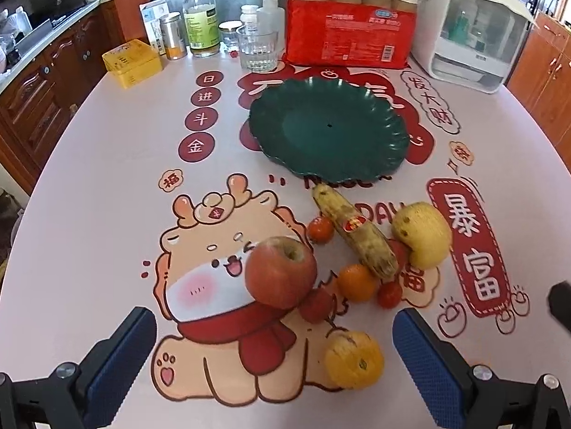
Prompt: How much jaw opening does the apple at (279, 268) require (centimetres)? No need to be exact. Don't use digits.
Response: six centimetres

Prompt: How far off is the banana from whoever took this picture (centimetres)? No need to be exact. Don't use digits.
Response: twenty-eight centimetres

